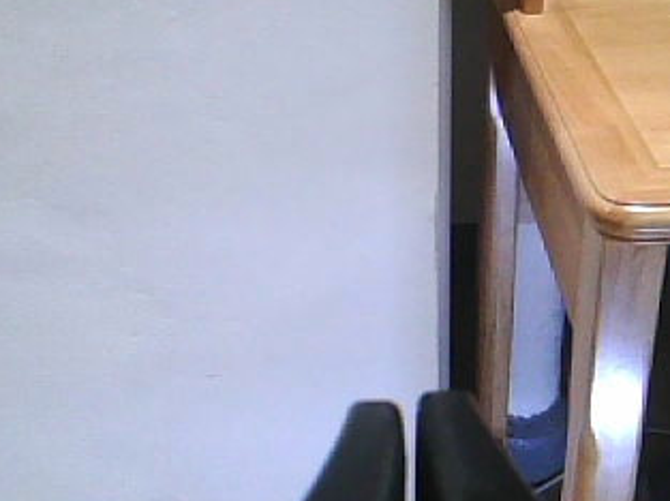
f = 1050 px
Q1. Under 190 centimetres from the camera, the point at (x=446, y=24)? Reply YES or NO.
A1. YES.

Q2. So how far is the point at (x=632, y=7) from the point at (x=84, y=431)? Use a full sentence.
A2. The distance from the point at (x=632, y=7) to the point at (x=84, y=431) is 61.6 centimetres.

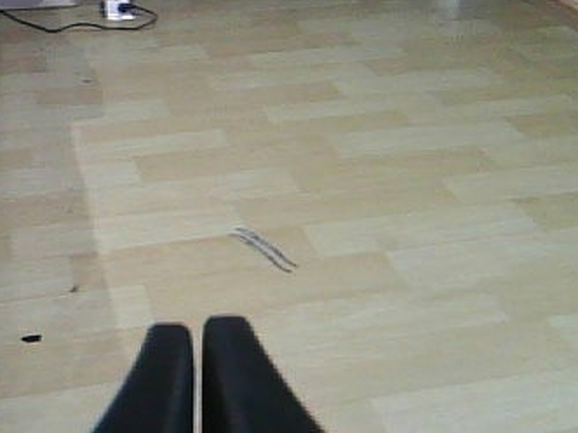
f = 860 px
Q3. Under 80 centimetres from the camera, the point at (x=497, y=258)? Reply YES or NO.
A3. NO.

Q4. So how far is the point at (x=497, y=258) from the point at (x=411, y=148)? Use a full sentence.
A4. The distance from the point at (x=497, y=258) to the point at (x=411, y=148) is 47.1 centimetres.

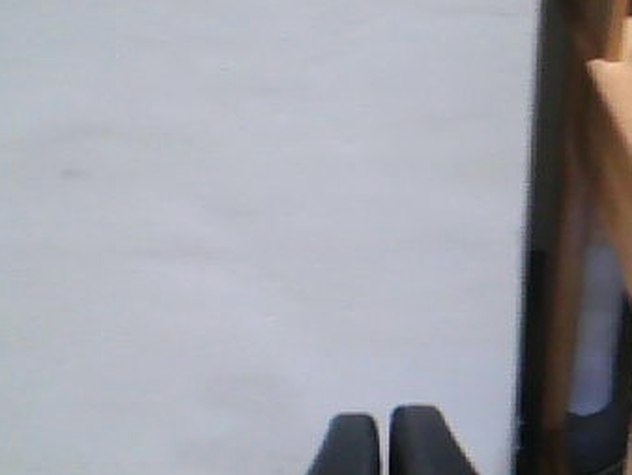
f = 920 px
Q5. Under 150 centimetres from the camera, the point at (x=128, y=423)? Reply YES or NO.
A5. YES.

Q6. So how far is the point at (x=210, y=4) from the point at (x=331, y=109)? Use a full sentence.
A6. The distance from the point at (x=210, y=4) to the point at (x=331, y=109) is 14.5 centimetres.

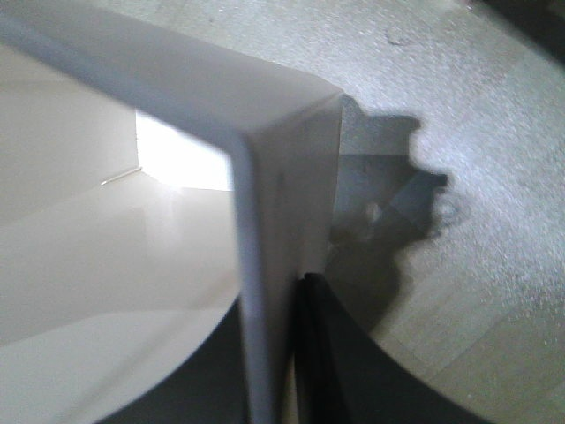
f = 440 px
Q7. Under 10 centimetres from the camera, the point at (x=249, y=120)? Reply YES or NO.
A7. YES.

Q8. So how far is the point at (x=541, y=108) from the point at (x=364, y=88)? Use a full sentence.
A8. The distance from the point at (x=541, y=108) to the point at (x=364, y=88) is 24.9 centimetres.

